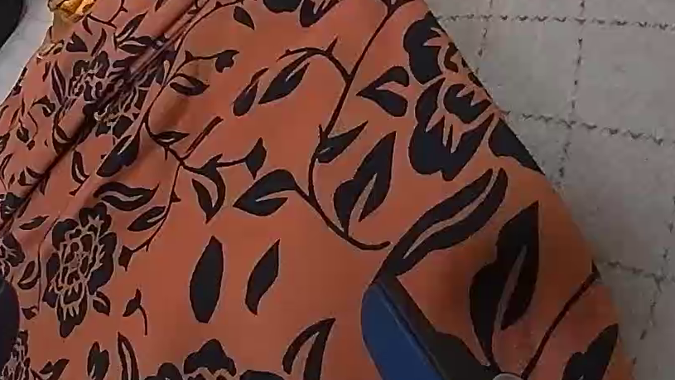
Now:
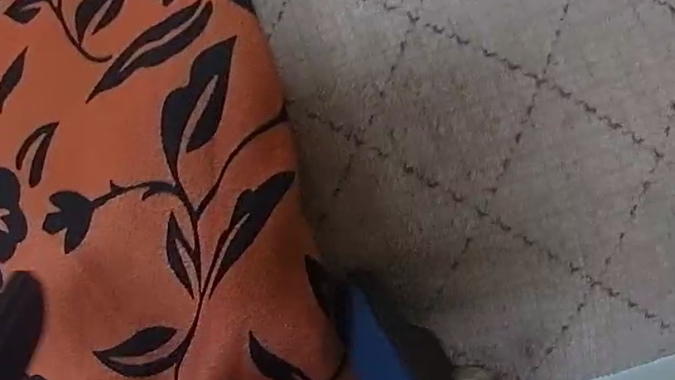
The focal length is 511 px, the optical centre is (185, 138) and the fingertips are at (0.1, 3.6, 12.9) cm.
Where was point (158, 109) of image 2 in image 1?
[465, 291]
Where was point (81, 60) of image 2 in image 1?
[352, 250]
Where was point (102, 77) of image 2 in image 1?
[382, 265]
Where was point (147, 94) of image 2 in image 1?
[447, 276]
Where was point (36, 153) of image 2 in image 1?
[310, 354]
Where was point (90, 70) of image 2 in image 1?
[366, 258]
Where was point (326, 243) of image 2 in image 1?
out of view
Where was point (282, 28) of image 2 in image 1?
[567, 184]
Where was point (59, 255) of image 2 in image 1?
out of view
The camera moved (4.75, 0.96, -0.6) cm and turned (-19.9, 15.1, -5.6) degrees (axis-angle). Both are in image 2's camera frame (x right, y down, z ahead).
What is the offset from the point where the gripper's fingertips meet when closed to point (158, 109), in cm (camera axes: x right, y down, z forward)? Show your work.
In image 1: (465, 291)
Lens distortion: too large to triangulate
Depth by eye ≈ 15.2 cm
Right of the camera = (x − centre x) × depth ÷ focal length = (158 − 185) × 15.2 ÷ 511 = -0.8 cm
Down from the camera = (y − centre y) × depth ÷ focal length = (109 − 138) × 15.2 ÷ 511 = -0.9 cm
From the fingertips = (right, down, depth) − fingertips = (-0.8, -0.9, 15.2) − (0.1, 3.6, 12.9) = (-0.9, -4.5, 2.3) cm
Would closing now pinch that exact spot? no
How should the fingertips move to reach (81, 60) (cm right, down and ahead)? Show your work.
In image 1: (352, 250)
Lens distortion: too large to triangulate
Depth by eye ≈ 17.8 cm
Right of the camera = (x − centre x) × depth ÷ focal length = (81 − 185) × 17.8 ÷ 511 = -3.6 cm
Down from the camera = (y − centre y) × depth ÷ focal length = (60 − 138) × 17.8 ÷ 511 = -2.7 cm
From the fingertips = (right, down, depth) − fingertips = (-3.6, -2.7, 17.8) − (0.1, 3.6, 12.9) = (-3.7, -6.3, 4.9) cm
Would closing now pinch that exact spot? no
